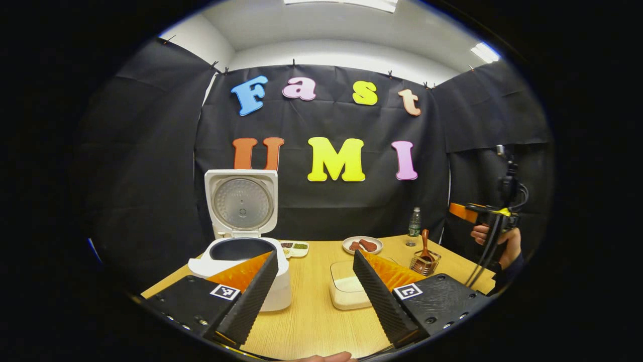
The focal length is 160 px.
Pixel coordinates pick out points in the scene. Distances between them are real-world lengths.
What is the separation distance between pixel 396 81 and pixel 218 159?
1.391 metres

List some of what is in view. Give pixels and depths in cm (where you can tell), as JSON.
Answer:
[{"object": "shallow white rice tub", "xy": [346, 291]}, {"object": "white rice cooker", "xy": [277, 289], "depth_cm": 24.5}, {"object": "light wooden bench", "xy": [312, 322]}]

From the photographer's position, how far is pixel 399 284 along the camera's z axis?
74 millimetres

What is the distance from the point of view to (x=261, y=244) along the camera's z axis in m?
0.450

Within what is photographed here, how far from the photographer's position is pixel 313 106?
0.889m

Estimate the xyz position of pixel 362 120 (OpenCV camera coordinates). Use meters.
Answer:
(0.261, -0.439, 0.899)

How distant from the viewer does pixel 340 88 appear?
0.886 m

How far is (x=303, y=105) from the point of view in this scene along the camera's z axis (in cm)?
88.4

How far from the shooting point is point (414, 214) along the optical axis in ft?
2.152

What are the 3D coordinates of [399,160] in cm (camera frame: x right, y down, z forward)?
(47.9, -16.1, 88.2)

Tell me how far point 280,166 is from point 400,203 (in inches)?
30.17

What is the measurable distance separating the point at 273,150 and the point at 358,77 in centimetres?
83.6

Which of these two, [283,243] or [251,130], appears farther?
[251,130]

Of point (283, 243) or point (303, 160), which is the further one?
point (303, 160)

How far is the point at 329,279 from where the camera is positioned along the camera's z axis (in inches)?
17.20

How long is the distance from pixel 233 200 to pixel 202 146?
2.105 ft

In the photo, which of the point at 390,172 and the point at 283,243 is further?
the point at 390,172

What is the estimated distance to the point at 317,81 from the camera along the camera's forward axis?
88.4 cm
